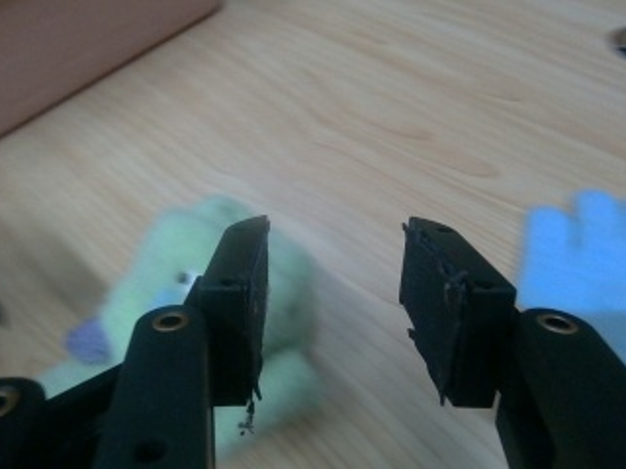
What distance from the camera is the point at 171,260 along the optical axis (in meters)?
0.137

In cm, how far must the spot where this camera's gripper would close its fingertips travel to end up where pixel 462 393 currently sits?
4.8

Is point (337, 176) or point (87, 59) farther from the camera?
point (87, 59)

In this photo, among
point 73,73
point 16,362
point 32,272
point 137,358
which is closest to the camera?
point 137,358

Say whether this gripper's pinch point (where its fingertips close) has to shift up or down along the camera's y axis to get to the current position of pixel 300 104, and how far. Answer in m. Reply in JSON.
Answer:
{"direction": "up", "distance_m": 0.088}

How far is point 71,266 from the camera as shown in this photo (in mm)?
203

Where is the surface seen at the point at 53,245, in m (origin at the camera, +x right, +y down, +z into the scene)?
(-0.132, 0.006, 0.210)

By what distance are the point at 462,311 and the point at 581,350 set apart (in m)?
0.017

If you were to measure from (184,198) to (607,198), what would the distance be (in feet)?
0.700

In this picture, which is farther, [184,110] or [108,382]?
[184,110]

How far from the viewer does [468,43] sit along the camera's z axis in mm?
297

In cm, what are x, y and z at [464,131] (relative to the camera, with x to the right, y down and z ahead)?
(8.7, -5.9, 24.9)

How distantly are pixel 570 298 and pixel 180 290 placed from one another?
0.156 metres

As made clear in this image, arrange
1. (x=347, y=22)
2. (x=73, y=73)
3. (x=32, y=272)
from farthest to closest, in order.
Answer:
(x=347, y=22)
(x=73, y=73)
(x=32, y=272)

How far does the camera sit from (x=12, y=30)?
223mm

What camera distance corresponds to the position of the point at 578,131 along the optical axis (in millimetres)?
248

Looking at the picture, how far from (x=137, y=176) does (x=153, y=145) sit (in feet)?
0.081

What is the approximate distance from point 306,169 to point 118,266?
0.360 ft

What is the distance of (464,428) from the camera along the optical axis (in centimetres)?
16.2

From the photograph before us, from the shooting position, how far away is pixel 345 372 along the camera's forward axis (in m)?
0.174

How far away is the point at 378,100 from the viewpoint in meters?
0.266

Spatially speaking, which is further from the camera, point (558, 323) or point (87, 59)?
point (87, 59)

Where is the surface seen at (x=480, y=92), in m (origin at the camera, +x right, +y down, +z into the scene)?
(0.104, -0.088, 0.269)

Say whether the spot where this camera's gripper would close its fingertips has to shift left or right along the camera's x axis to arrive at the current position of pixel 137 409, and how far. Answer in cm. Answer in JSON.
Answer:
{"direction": "left", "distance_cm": 2.6}

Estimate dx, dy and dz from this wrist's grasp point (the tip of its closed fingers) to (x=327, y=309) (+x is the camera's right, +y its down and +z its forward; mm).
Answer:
(2, 27, 77)

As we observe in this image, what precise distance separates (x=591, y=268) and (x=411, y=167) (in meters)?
0.096

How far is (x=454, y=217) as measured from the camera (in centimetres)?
21.6
